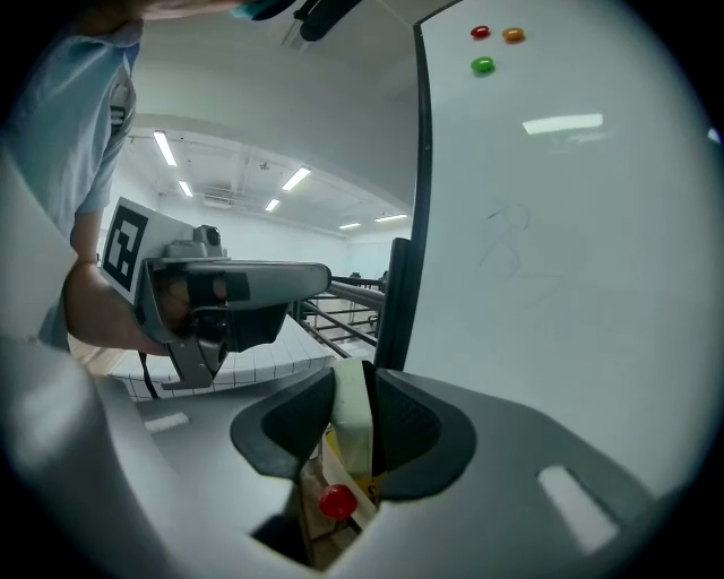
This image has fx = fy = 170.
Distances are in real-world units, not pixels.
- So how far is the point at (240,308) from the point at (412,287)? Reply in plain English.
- Around 6.3 inches, point to point.
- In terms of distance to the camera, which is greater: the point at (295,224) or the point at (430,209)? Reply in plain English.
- That's the point at (295,224).
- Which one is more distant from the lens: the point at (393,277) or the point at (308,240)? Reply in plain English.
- The more distant is the point at (308,240).
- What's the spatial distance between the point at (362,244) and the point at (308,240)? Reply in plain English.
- I get 68.4 inches.
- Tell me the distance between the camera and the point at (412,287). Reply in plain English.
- The camera is 7.1 inches from the point at (412,287).
